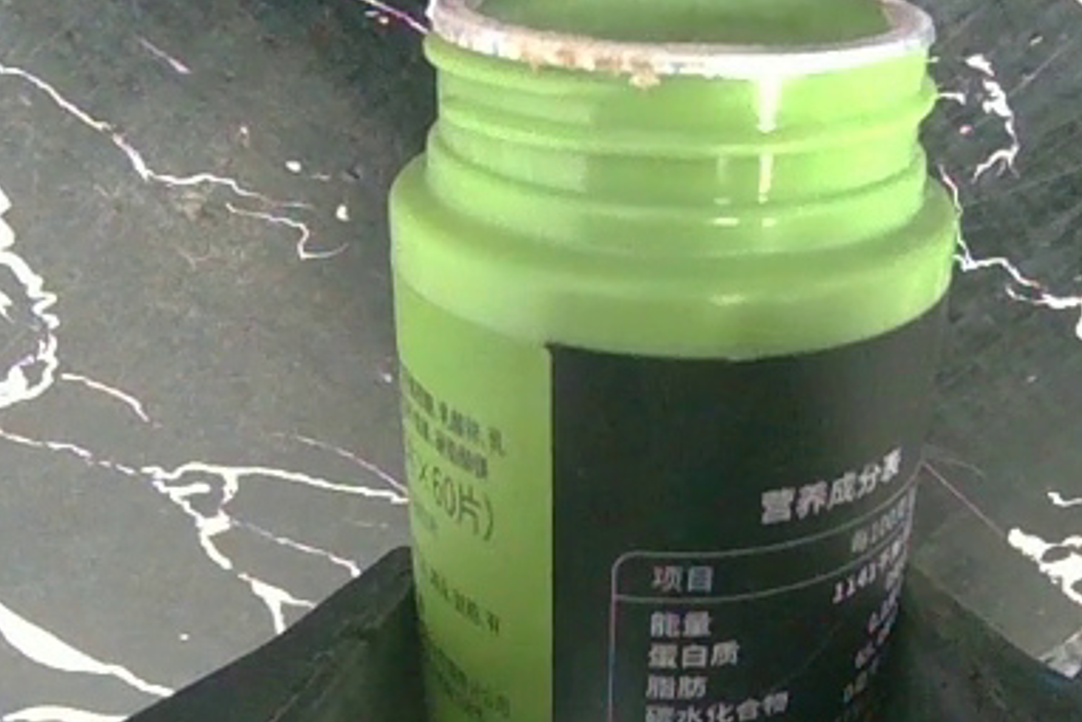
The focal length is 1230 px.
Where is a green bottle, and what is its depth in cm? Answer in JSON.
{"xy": [669, 208], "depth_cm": 8.8}
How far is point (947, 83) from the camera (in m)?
0.173
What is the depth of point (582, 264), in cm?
9.0
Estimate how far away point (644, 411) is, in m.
0.092
